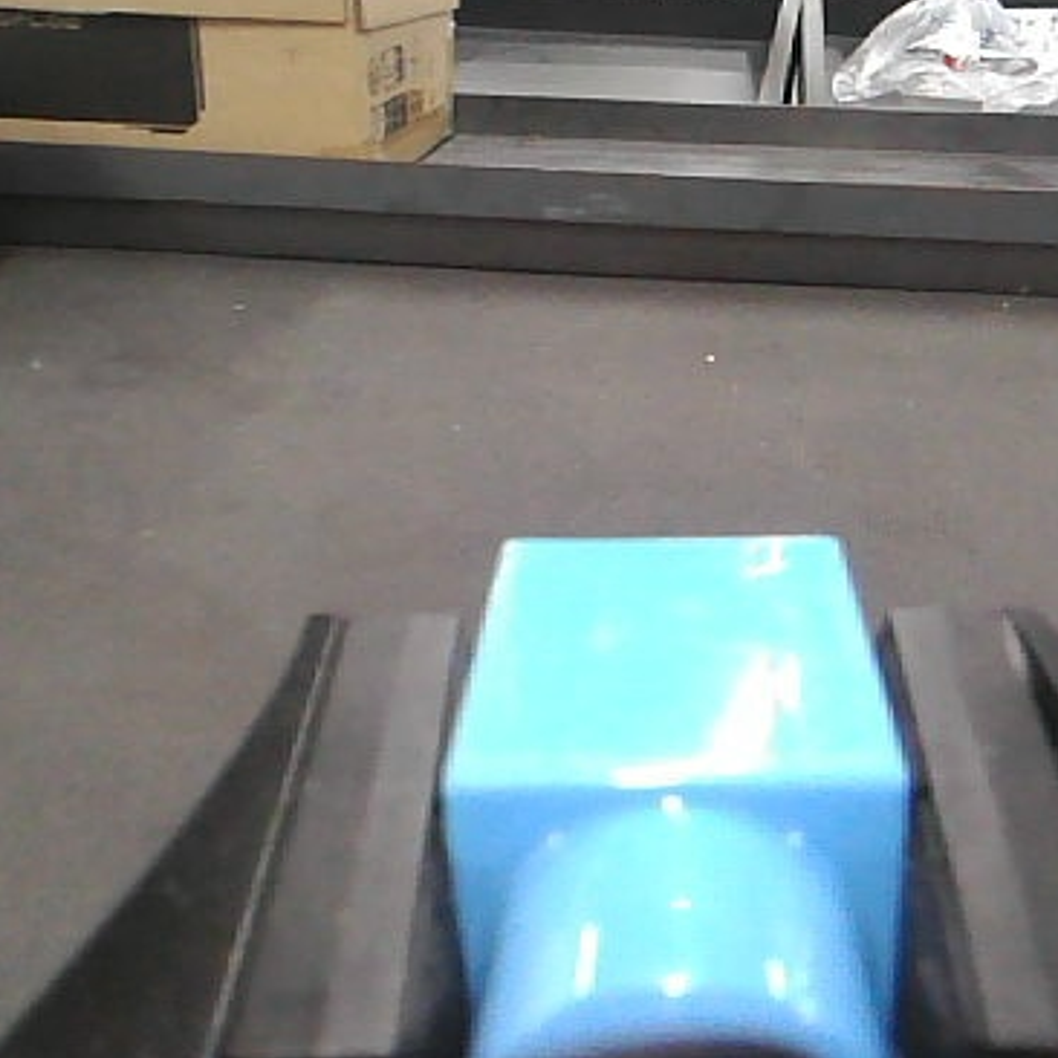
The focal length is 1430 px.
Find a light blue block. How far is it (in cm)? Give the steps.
Pixel: (677, 787)
Edge pixels: (443, 804), (906, 801)
Apparent size = sqrt((906 - 443)**2 + (804 - 801)**2) = 463 px
Actual size ~ 2.8 cm
Depth = focal length * actual size / apparent size = 1430 * 2.8 / 463 = 8.6 cm
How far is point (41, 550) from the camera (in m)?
0.67
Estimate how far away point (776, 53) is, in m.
1.52
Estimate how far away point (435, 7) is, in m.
1.08
